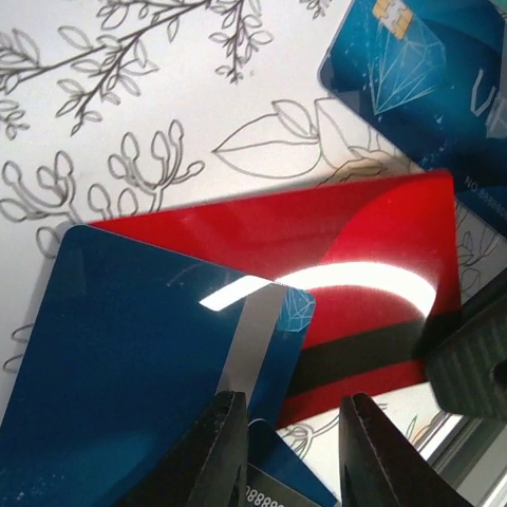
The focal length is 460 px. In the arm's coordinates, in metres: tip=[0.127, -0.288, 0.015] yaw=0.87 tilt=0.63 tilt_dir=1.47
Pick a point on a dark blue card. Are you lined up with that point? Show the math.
Dark blue card: pixel (285, 474)
Going straight down, the gripper lands at: (274, 402)
Error right in the picture ≈ 0.003 m
Error up in the picture ≈ -0.019 m
Picture right, in the arm's axes = (cos(yaw), sin(yaw)) = (cos(0.87), sin(0.87)) = (0.645, 0.764)
Picture up, in the arm's axes = (-sin(yaw), cos(yaw)) = (-0.764, 0.645)
Move = error right × picture right + error up × picture up = 0.003 × (0.645, 0.764) + (-0.019) × (-0.764, 0.645) = (0.016, -0.010) m
New position = tip + move = (0.127, -0.288) + (0.016, -0.010) = (0.143, -0.298) m
Distance to move = √(0.016² + (-0.010)²) = 0.019 m
Lined up (within 0.02 m)? 0.019 < 0.02, so yes
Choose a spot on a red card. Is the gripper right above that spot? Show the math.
Red card: pixel (354, 240)
Going straight down, the gripper lands at: (274, 402)
Error right in the picture ≈ 0.020 m
Error up in the picture ≈ 0.035 m
Picture right, in the arm's axes = (cos(yaw), sin(yaw)) = (cos(0.87), sin(0.87)) = (0.645, 0.764)
Picture up, in the arm's axes = (-sin(yaw), cos(yaw)) = (-0.764, 0.645)
Move = error right × picture right + error up × picture up = 0.020 × (0.645, 0.764) + 0.035 × (-0.764, 0.645) = (-0.014, 0.038) m
New position = tip + move = (0.127, -0.288) + (-0.014, 0.038) = (0.113, -0.250) m
Distance to move = √((-0.014)² + 0.038²) = 0.040 m
Lined up (within 0.02 m)? 0.040 ≥ 0.02, so no
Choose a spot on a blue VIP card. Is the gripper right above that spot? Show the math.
Blue VIP card: pixel (428, 68)
Going straight down, the gripper lands at: (274, 402)
Error right in the picture ≈ 0.048 m
Error up in the picture ≈ 0.080 m
Picture right, in the arm's axes = (cos(yaw), sin(yaw)) = (cos(0.87), sin(0.87)) = (0.645, 0.764)
Picture up, in the arm's axes = (-sin(yaw), cos(yaw)) = (-0.764, 0.645)
Move = error right × picture right + error up × picture up = 0.048 × (0.645, 0.764) + 0.080 × (-0.764, 0.645) = (-0.030, 0.088) m
New position = tip + move = (0.127, -0.288) + (-0.030, 0.088) = (0.097, -0.200) m
Distance to move = √((-0.030)² + 0.088²) = 0.093 m
Lined up (within 0.02 m)? 0.093 ≥ 0.02, so no
